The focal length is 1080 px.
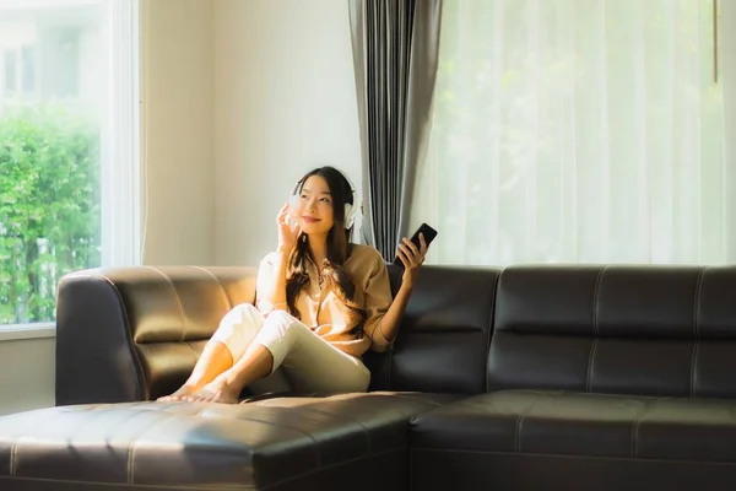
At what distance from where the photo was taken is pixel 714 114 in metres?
4.00

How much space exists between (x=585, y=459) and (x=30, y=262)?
230 centimetres

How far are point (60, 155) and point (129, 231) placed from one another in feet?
1.38

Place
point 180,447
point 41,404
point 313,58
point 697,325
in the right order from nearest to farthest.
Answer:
point 180,447, point 697,325, point 41,404, point 313,58

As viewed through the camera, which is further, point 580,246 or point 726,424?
point 580,246

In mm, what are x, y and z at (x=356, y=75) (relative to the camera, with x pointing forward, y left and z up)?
(4613, 50, 727)

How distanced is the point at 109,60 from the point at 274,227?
3.46ft

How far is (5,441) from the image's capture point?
8.51ft

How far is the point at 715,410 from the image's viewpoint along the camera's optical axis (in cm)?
296

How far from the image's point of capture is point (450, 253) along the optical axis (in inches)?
176

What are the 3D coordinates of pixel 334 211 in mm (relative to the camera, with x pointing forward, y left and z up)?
(3834, 120, 120)

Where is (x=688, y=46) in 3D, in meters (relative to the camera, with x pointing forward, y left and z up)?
(4.03, -1.20, 0.75)

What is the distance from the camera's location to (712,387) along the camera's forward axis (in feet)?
11.0

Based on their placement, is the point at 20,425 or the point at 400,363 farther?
the point at 400,363

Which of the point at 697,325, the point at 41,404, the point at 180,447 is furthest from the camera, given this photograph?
the point at 41,404

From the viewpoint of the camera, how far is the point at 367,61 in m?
4.57

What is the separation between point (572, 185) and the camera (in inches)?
167

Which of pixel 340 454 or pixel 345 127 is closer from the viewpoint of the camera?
pixel 340 454

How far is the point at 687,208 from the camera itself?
405cm

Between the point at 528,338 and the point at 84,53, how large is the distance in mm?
2137

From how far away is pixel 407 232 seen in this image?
450cm

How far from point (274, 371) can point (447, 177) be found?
1.42 m

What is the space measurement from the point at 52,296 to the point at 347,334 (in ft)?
4.09
